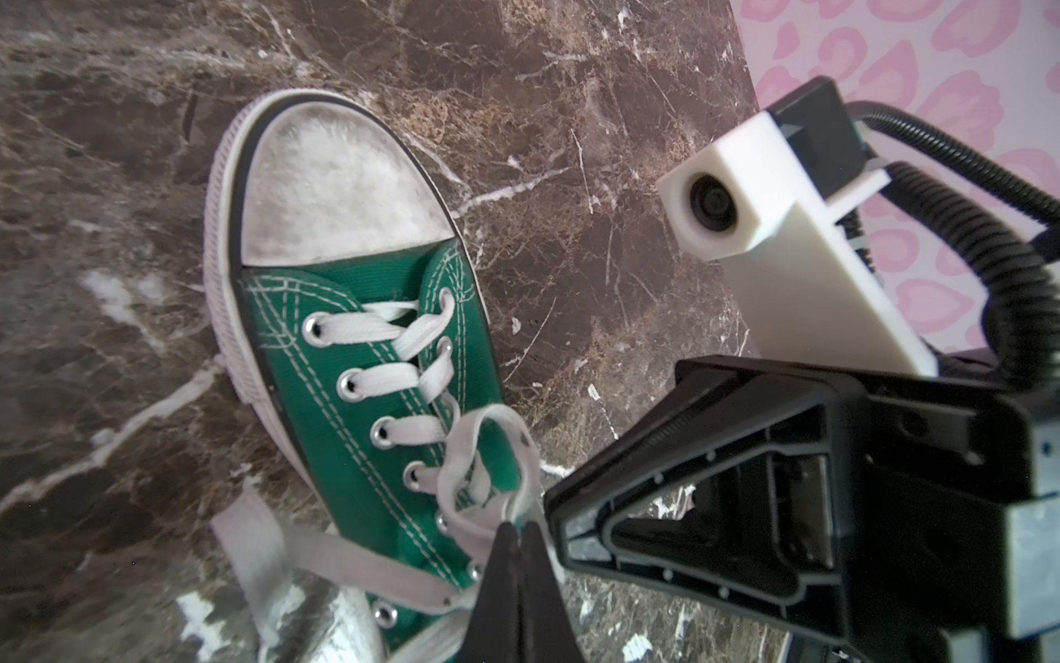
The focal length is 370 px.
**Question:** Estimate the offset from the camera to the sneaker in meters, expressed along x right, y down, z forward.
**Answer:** (-0.049, -0.005, 0.109)

